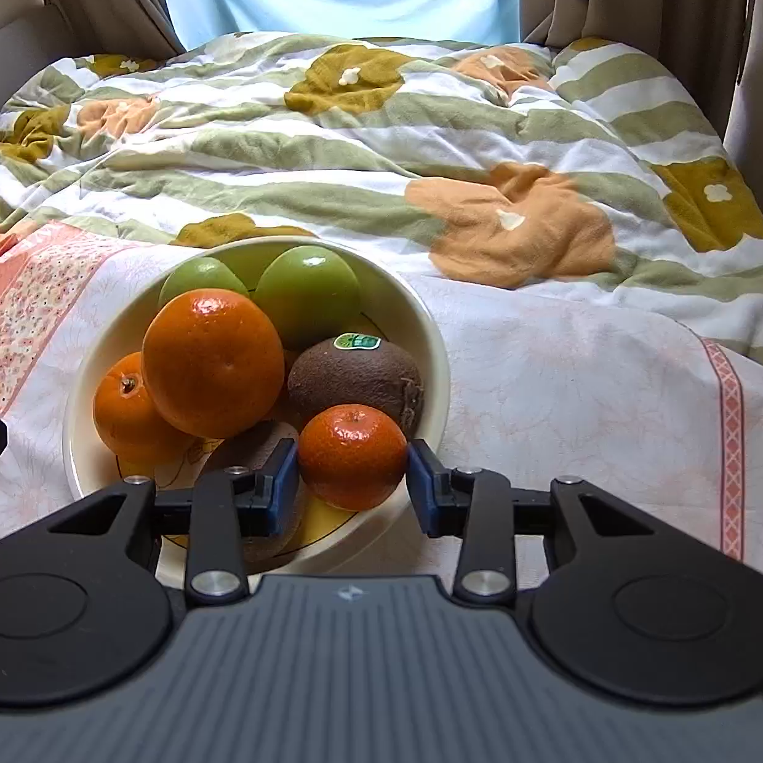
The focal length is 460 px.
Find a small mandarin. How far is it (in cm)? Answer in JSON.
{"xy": [352, 456], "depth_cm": 12.7}
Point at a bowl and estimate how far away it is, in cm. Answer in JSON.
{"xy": [438, 357], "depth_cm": 20.6}
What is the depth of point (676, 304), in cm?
42.8
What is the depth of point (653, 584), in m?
0.048
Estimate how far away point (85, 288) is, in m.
0.327
